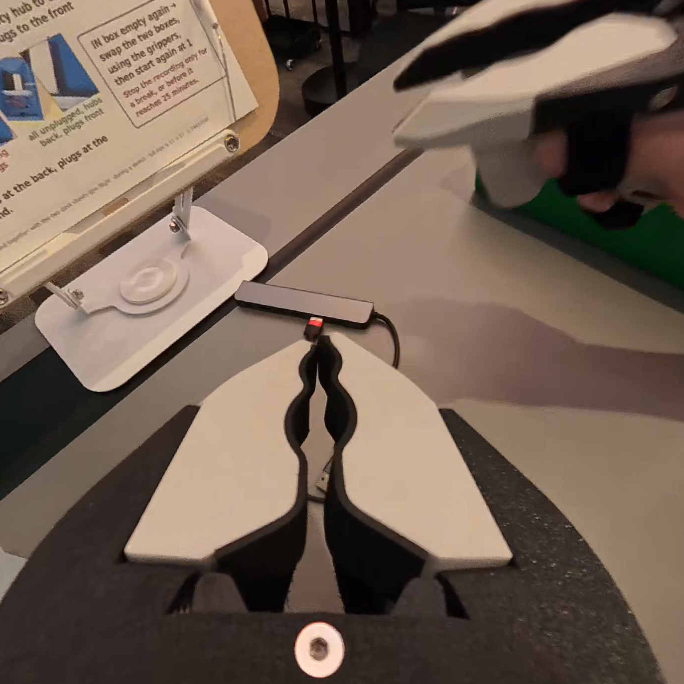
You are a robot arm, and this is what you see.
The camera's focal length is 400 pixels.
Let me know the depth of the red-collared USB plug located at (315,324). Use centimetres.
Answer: Its depth is about 37.4 cm.
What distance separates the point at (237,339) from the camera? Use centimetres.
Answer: Roughly 37.8 cm.
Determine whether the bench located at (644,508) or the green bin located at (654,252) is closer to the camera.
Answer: The nearer one is the bench.
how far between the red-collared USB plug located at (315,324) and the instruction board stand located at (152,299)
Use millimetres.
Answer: About 174 mm.
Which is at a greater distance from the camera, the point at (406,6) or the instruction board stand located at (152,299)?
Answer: The point at (406,6) is more distant.
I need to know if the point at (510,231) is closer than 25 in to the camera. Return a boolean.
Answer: true
